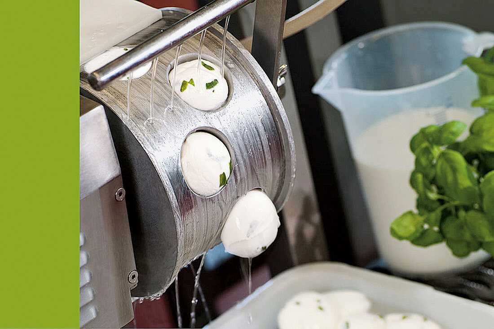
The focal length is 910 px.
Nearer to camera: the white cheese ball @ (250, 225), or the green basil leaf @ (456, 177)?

The white cheese ball is closer.

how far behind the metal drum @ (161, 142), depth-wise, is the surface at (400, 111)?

The surface at (400, 111) is 556 mm farther back.

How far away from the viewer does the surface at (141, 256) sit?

Close to 654 mm.

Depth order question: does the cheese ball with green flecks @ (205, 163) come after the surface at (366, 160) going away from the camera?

no

